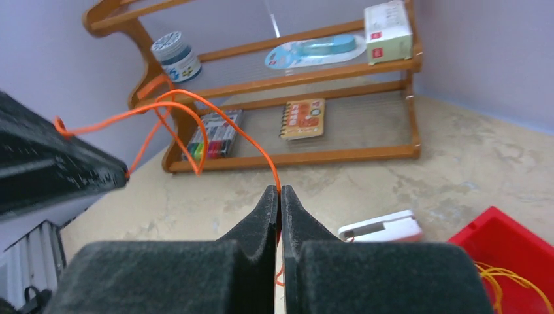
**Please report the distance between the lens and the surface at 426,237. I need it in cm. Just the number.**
37.7

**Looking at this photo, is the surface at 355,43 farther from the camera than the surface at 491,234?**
Yes.

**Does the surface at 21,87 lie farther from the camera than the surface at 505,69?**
Yes.

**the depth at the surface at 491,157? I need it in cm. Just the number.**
42.0

